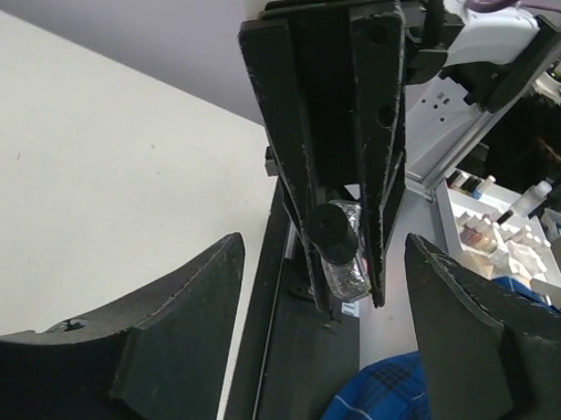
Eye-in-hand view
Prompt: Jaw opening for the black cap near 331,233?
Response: 1.5 cm

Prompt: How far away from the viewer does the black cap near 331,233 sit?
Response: 15.1 cm

